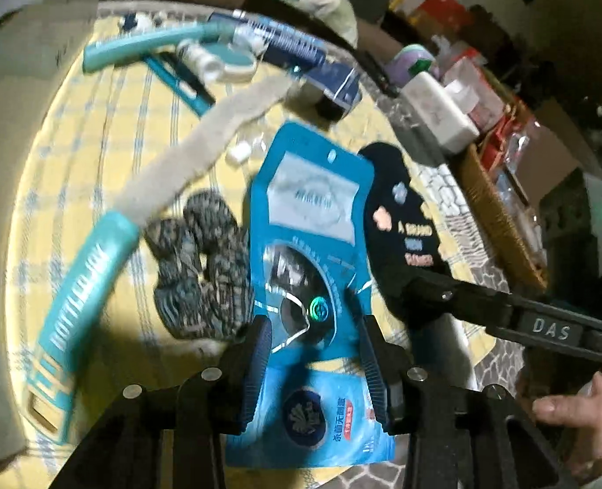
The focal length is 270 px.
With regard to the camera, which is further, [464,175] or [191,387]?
[464,175]

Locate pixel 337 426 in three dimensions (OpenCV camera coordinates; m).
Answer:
(0.022, 0.114, 0.143)

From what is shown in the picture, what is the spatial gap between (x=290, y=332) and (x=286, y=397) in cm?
3.9

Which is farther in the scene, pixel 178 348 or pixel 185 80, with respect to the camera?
pixel 185 80

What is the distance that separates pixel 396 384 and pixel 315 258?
0.112m

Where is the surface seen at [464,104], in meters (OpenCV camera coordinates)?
(0.326, -0.290, 0.426)

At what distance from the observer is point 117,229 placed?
0.394 ft

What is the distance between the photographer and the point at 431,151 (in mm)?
441

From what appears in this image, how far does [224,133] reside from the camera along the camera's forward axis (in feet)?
0.653

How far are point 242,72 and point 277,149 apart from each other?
0.153 m

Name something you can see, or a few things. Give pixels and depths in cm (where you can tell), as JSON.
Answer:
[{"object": "teal band", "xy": [84, 287]}, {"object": "yellow checked cloth", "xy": [97, 154], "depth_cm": 14.4}, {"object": "teal tube", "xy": [141, 49], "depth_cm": 18.3}, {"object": "dark patterned scrunchie", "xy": [203, 269]}, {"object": "blue hang-tab pouch", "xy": [313, 216], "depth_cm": 18.8}, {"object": "light blue sachet", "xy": [317, 423], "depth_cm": 13.8}]

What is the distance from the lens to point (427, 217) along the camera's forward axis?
0.277m

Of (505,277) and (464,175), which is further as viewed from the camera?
(464,175)

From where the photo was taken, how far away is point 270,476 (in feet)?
0.364

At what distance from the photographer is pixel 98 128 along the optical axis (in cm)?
15.1

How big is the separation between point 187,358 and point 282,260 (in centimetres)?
8.0

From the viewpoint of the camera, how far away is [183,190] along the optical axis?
0.171 meters

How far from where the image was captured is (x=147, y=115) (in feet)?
0.595
